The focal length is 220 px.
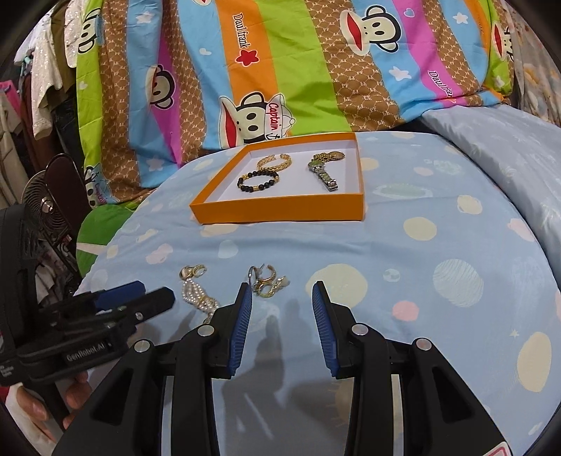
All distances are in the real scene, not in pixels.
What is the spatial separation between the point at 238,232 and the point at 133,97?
2.012 feet

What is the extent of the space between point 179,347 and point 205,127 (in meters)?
0.658

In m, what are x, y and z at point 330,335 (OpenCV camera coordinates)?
(0.019, 0.039, 0.077)

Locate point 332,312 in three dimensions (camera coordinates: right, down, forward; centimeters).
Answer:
(2.2, 3.3, 8.9)

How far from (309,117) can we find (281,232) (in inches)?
16.66

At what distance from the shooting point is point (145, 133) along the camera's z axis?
54.5 cm

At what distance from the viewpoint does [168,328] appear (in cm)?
16.8

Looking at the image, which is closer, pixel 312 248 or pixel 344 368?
pixel 344 368

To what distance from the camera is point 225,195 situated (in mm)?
320

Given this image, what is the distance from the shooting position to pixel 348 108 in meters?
0.454

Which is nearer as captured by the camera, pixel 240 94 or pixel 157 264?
pixel 157 264

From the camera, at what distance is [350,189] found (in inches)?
9.94

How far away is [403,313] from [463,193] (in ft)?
0.619

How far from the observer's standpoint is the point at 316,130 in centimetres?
49.4

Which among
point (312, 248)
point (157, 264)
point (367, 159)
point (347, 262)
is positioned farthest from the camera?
point (367, 159)

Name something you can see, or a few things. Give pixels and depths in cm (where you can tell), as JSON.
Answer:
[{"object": "black bead bracelet", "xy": [258, 181]}, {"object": "orange box", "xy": [281, 212], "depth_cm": 22.8}, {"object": "pale blue pillow", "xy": [508, 147]}, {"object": "small fan", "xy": [42, 203]}, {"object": "pearl strand", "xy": [196, 296]}, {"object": "watch", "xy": [323, 172], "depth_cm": 28.6}]

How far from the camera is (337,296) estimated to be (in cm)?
15.6

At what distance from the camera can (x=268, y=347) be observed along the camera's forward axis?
13.9 centimetres
